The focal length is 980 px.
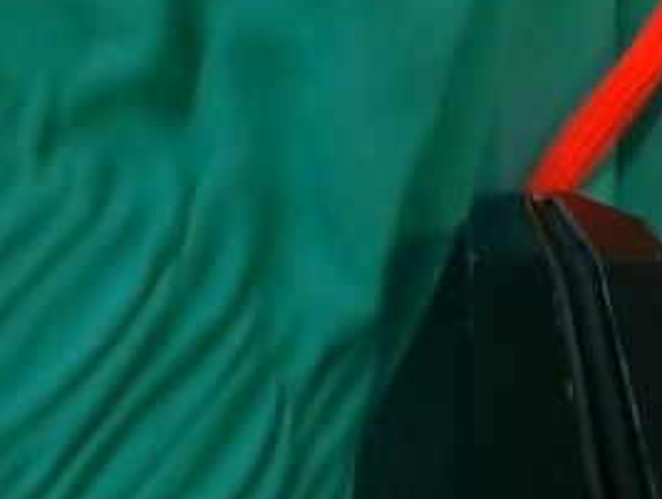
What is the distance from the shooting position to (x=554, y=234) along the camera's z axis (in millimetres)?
78

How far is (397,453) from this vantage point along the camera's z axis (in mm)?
66

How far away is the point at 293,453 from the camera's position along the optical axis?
0.073 metres

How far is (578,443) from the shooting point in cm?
6.1

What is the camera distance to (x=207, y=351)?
0.250ft

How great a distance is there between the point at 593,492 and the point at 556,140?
38 mm

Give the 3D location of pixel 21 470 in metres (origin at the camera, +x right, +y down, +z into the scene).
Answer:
(-0.021, 0.015, 0.072)

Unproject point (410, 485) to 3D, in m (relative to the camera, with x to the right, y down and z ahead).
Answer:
(0.005, 0.015, 0.063)

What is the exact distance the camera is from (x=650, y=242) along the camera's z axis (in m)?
0.079

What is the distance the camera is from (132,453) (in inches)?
2.92

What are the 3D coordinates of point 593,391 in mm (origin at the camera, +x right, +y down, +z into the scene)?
(17, 9, 65)

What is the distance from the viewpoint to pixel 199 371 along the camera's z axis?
2.98 inches

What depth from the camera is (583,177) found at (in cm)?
8.7
